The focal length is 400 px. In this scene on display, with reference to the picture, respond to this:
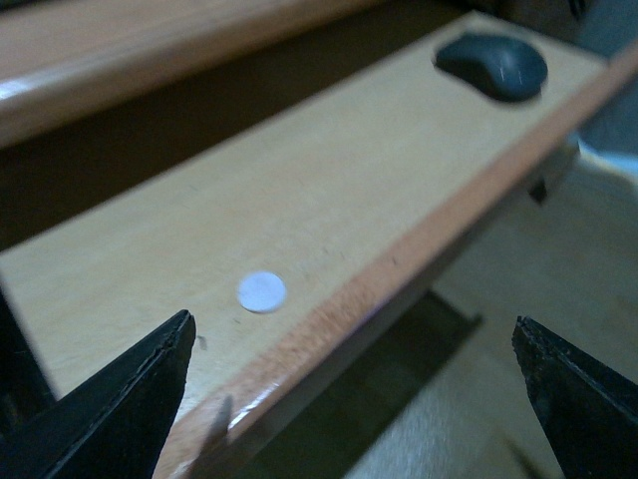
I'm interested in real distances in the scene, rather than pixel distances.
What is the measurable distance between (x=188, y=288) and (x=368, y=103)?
19.8 centimetres

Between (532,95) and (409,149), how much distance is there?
112 millimetres

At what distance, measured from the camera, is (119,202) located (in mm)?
229

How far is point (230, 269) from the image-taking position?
206 millimetres

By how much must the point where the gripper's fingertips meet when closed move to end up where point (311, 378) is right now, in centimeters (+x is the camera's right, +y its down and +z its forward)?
(-1.2, 3.1, 5.3)

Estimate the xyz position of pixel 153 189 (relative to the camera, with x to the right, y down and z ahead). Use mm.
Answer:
(-99, -34, 237)

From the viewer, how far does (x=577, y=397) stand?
80mm

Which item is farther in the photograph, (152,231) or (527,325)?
(152,231)

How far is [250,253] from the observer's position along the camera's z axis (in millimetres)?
213

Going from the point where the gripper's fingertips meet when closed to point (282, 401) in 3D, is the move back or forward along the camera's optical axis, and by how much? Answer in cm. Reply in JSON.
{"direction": "forward", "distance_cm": 4.5}

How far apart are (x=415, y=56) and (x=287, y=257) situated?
250 millimetres

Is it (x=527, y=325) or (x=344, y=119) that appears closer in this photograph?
(x=527, y=325)

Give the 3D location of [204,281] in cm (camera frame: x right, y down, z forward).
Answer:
(-5.7, 1.8, 20.1)

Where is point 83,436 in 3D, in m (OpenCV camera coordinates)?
(-0.036, 0.029, 0.060)

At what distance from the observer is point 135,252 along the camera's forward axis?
0.685 feet

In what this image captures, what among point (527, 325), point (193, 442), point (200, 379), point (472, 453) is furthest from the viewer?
point (472, 453)

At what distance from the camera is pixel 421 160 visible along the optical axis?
265 mm

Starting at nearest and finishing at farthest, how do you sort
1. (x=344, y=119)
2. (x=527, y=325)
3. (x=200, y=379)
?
(x=527, y=325) < (x=200, y=379) < (x=344, y=119)

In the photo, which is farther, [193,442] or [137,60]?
[137,60]

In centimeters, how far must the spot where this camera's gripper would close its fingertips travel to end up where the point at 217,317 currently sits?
10.4

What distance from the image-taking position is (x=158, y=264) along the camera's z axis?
205mm

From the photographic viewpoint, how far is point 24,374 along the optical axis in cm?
16.6

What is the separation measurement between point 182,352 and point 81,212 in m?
0.17

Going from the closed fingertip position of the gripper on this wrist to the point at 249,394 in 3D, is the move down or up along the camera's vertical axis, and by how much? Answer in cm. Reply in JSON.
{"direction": "down", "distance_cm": 3.2}

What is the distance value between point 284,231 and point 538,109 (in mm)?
235

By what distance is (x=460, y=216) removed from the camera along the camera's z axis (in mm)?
200

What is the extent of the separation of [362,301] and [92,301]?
0.13 meters
